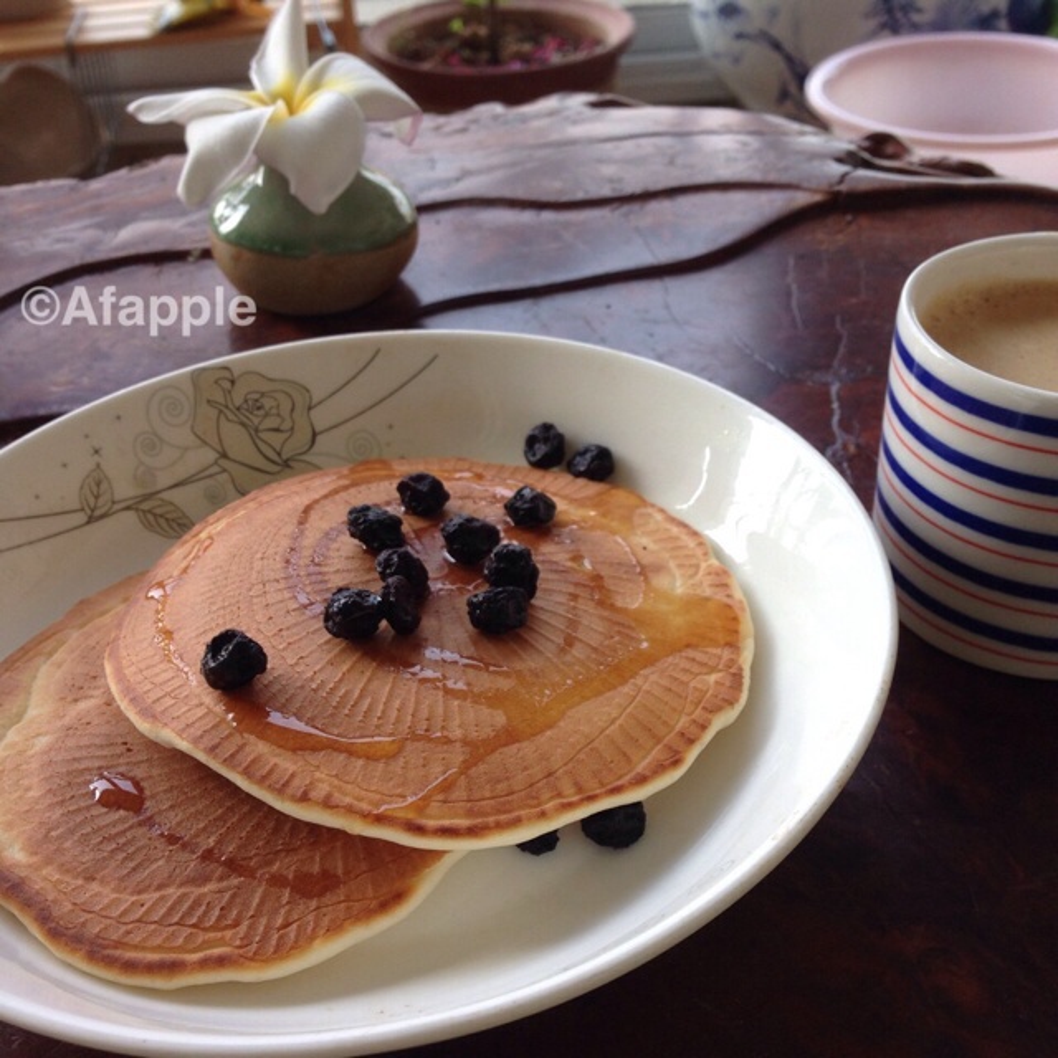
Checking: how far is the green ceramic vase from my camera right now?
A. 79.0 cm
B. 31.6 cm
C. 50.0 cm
C
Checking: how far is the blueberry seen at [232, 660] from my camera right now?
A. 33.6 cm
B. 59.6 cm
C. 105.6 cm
A
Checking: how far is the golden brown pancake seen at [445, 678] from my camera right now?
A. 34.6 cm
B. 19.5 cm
A
